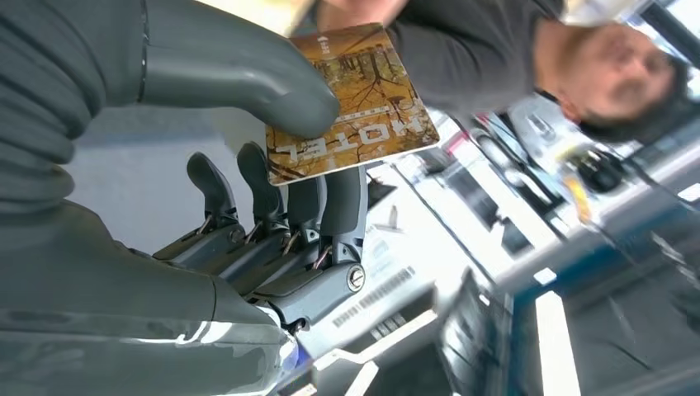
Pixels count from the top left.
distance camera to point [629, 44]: 52 cm
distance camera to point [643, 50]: 51 cm
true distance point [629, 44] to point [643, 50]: 2 cm
